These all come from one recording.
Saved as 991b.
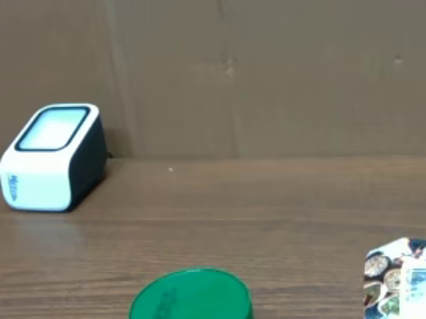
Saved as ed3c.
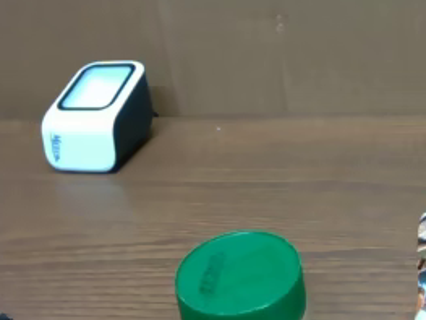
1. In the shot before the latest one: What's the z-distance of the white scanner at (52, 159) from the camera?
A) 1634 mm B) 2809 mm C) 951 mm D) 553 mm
D
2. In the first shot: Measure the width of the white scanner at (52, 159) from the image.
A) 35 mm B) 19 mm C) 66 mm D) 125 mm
D
